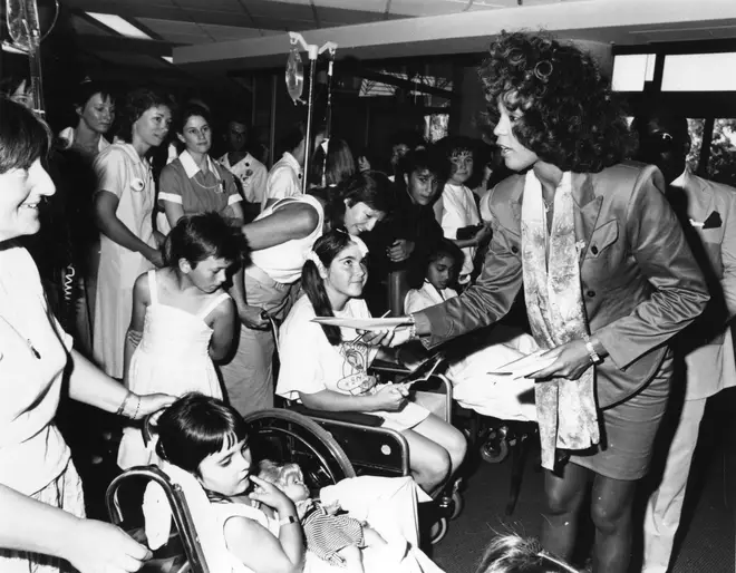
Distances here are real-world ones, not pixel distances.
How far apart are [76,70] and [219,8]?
3.09 meters

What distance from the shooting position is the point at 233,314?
2830 millimetres

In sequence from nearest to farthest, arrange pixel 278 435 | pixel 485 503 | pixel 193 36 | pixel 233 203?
pixel 278 435
pixel 485 503
pixel 233 203
pixel 193 36

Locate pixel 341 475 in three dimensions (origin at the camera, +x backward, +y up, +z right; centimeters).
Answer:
(-246, -69, -10)

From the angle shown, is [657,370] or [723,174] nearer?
[657,370]

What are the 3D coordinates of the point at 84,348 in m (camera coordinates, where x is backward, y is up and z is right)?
(-3.46, -0.32, -1.45)

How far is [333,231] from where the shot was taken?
2959mm

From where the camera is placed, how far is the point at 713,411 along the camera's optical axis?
4945mm

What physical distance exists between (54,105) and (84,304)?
1571 millimetres

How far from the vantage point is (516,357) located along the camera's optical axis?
336 cm

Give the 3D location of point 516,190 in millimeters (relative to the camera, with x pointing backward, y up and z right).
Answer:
(-1995, 284, 438)

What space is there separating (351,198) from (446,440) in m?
1.19

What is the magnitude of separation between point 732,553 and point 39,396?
3.01 meters

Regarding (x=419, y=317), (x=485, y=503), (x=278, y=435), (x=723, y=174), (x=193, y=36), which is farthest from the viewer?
(x=193, y=36)

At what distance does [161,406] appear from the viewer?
1.79 meters

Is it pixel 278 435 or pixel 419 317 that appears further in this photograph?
pixel 278 435

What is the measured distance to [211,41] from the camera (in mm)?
10016

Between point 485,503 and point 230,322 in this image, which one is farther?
point 485,503

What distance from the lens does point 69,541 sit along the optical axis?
1062mm

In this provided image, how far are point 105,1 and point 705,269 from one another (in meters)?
7.91

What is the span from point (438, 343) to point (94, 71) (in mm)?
12750

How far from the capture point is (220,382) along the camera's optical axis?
3016 mm

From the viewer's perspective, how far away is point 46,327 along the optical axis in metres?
1.33
